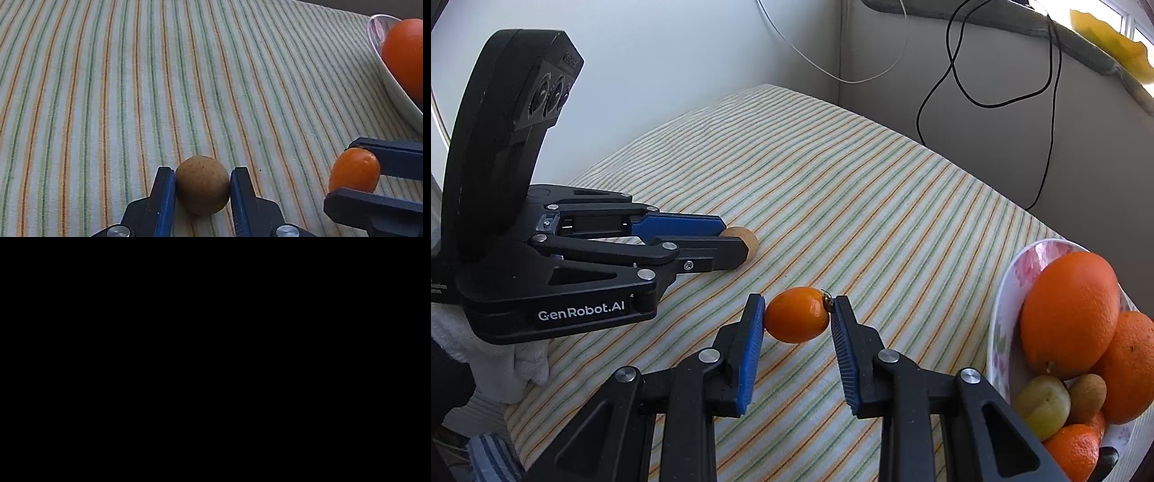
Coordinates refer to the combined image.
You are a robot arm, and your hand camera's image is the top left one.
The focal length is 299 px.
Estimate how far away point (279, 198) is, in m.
0.142
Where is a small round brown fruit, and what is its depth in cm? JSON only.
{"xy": [202, 185], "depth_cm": 11.8}
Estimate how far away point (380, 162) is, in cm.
12.7
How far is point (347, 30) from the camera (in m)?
0.281
